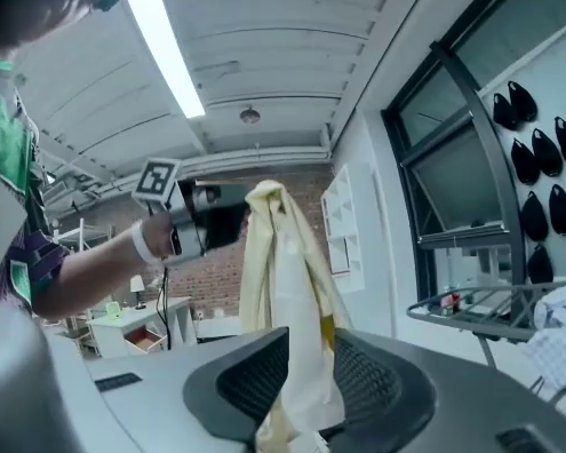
Checking pixel (387, 269) against pixel (167, 217), the farther from the camera turns out to be pixel (387, 269).
From where the picture was taken, pixel (448, 205) is about 1.15 metres away.
In camera coordinates, pixel (185, 224) has a depth of 0.24 metres.
Depth comparison of pixel (236, 135) and pixel (421, 120): the farther is pixel (236, 135).
The actual distance between pixel (387, 269) and pixel (385, 230) is close to 0.36 metres.
